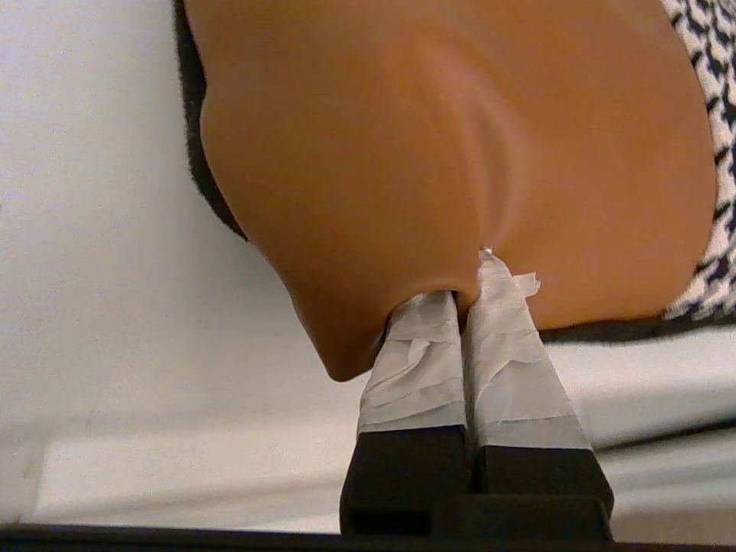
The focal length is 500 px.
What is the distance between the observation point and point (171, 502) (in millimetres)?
609

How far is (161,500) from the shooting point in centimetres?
60.6

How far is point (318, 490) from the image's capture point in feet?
2.190

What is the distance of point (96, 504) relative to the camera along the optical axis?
583 mm
